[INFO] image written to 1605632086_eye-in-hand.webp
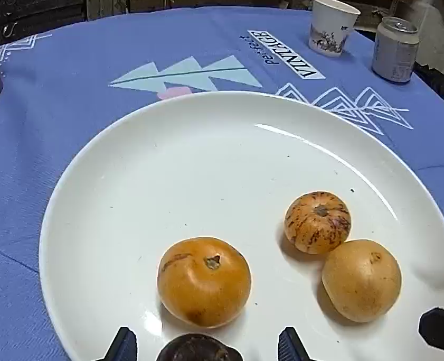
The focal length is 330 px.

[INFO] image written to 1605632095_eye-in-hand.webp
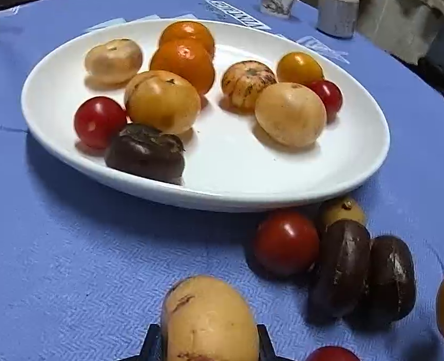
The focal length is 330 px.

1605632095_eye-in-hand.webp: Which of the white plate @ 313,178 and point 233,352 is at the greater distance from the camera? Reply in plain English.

Of the white plate @ 313,178 and point 233,352, the one farther from the camera is the white plate @ 313,178.

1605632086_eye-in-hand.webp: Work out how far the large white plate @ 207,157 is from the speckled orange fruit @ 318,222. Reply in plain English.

The Euclidean distance from the large white plate @ 207,157 to the speckled orange fruit @ 318,222 measures 10.3 centimeters.

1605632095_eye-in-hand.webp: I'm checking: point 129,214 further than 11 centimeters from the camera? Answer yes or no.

Yes

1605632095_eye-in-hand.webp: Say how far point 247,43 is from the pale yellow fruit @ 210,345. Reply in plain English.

The Euclidean distance from point 247,43 to the pale yellow fruit @ 210,345 measures 29.8 centimeters.

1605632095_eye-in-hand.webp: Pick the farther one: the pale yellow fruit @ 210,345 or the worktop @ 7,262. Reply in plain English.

Checking the pale yellow fruit @ 210,345 against the worktop @ 7,262, the farther from the camera turns out to be the worktop.

